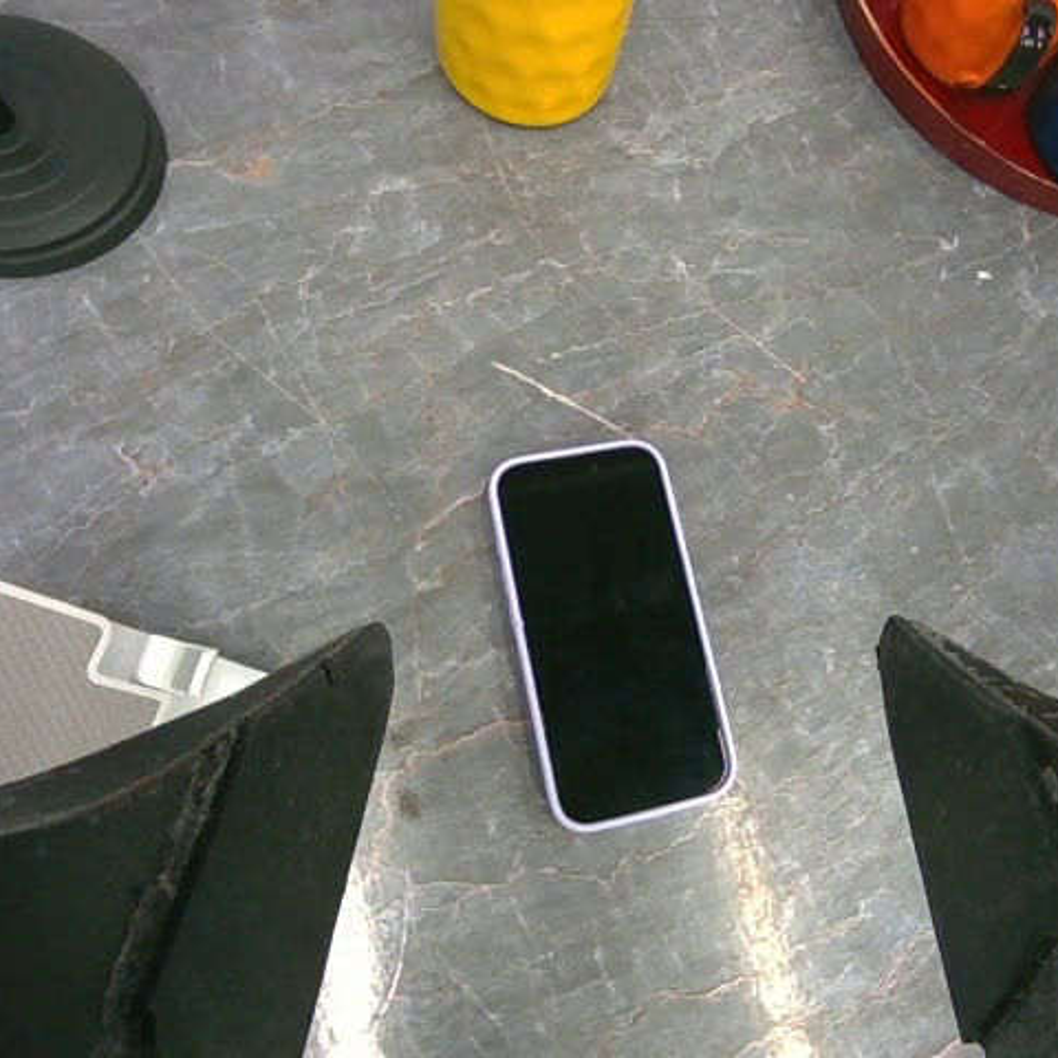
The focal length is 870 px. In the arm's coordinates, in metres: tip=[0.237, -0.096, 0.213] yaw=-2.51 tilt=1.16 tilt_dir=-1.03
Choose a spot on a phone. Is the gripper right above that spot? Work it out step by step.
Phone: pixel (624, 704)
Going straight down, the gripper lands at: (541, 715)
Error right in the image ≈ 0.033 m
Error up in the image ≈ 0.006 m
Image right, in the arm's axes = (cos(yaw), sin(yaw)) = (cos(-2.51), sin(-2.51)) = (-0.807, -0.590)
Image up, in the arm's axes = (-sin(yaw), cos(yaw)) = (0.590, -0.807)
Move = error right * image right + error up * image up = 0.033 * (-0.807, -0.590) + 0.006 * (0.590, -0.807) = (-0.023, -0.024) m
New position = tip + move = (0.237, -0.096) + (-0.023, -0.024) = (0.214, -0.120) m
Distance to move = sqrt((-0.023)^2 + (-0.024)^2) = 0.033 m
Lined up (within 0.02 m)? 0.033 >= 0.02, so no
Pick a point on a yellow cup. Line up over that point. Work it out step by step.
Yellow cup: pixel (527, 60)
Going straight down, the gripper lands at: (541, 715)
Error right in the image ≈ -0.016 m
Error up in the image ≈ 0.267 m
Image right, in the arm's axes = (cos(yaw), sin(yaw)) = (cos(-2.51), sin(-2.51)) = (-0.807, -0.590)
Image up, in the arm's axes = (-sin(yaw), cos(yaw)) = (0.590, -0.807)
Move = error right * image right + error up * image up = -0.016 * (-0.807, -0.590) + 0.267 * (0.590, -0.807) = (0.170, -0.206) m
New position = tip + move = (0.237, -0.096) + (0.170, -0.206) = (0.407, -0.302) m
Distance to move = sqrt(0.170^2 + (-0.206)^2) = 0.267 m
Lined up to begin with (within 0.02 m)? 0.267 >= 0.02, so no
